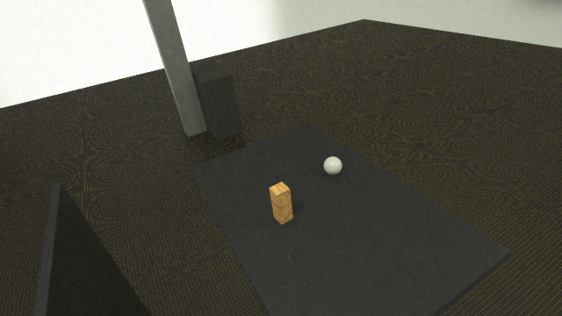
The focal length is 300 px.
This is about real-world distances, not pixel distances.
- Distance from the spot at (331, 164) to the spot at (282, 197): 24 centimeters
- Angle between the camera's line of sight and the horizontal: 35°
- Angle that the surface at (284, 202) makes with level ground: 90°
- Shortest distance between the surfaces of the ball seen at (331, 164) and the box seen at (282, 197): 19 centimeters
